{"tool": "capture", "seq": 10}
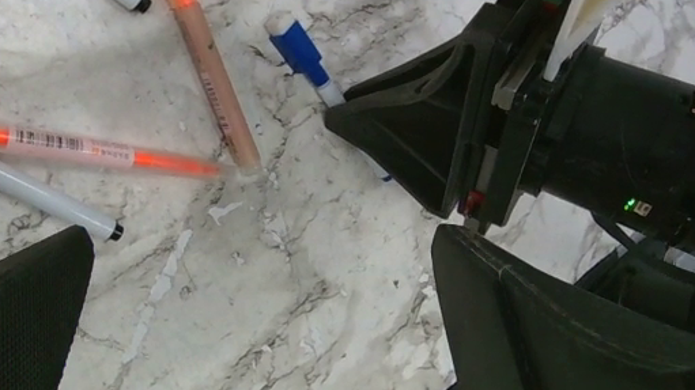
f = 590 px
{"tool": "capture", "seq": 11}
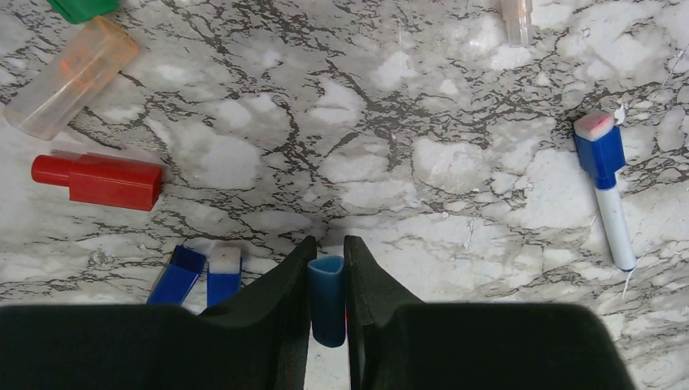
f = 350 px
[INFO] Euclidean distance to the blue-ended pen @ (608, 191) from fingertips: 134 millimeters.
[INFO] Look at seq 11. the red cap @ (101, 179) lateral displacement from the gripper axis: Left by 69 millimeters.
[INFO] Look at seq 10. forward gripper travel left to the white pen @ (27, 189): 51 millimeters.
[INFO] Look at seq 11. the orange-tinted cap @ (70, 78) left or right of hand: Left.
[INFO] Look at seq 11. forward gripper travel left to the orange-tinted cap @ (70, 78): 14 millimeters.
